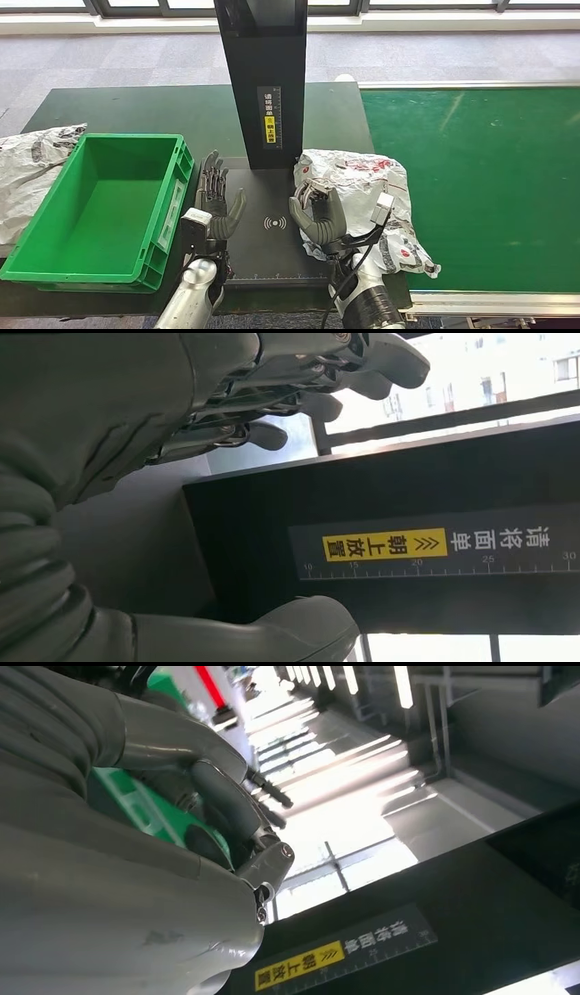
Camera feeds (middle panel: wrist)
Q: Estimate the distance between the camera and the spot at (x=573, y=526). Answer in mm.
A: 195
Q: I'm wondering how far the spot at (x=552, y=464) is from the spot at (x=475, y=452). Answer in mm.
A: 39
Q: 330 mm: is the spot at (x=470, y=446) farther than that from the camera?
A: No
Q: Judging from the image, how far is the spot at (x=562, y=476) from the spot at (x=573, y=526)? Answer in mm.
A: 29
